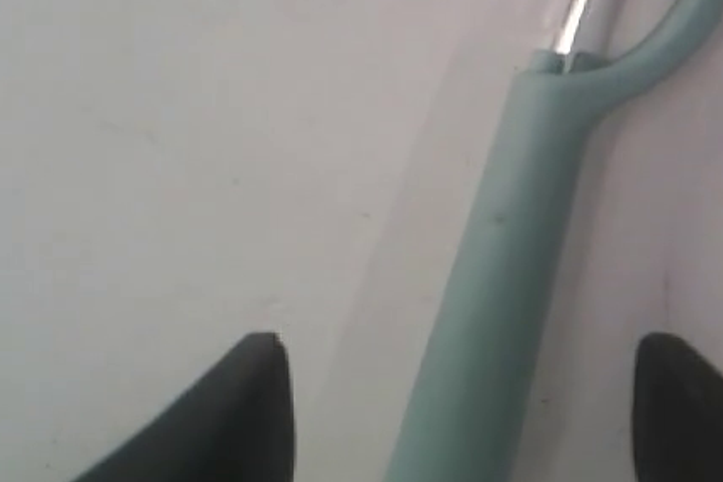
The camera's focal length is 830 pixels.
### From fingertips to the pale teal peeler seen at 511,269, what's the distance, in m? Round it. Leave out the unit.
0.04

